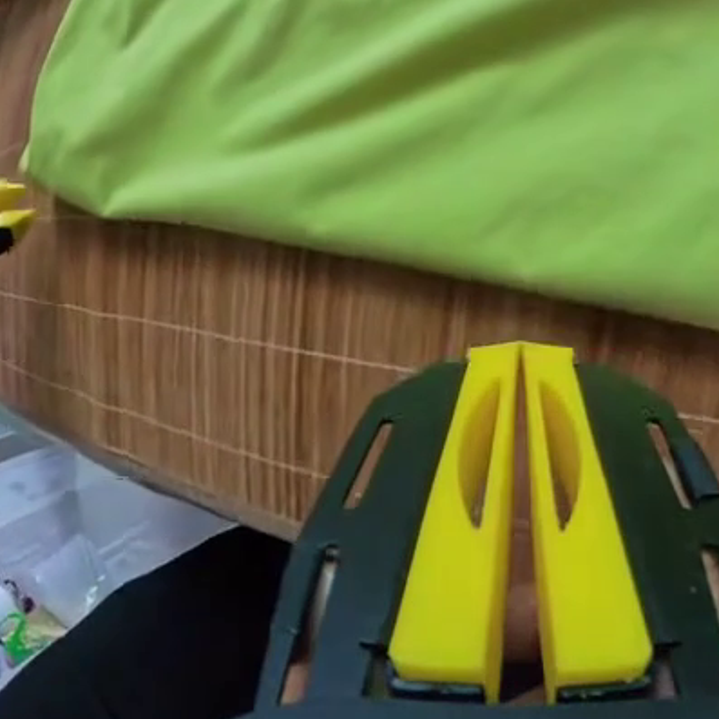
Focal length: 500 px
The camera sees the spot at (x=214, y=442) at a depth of 29.2 cm.
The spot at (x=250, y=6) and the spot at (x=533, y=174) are 18.7 cm apart.
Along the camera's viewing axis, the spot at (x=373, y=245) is 22.1 cm out.
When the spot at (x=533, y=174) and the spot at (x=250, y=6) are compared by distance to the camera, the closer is the spot at (x=533, y=174).
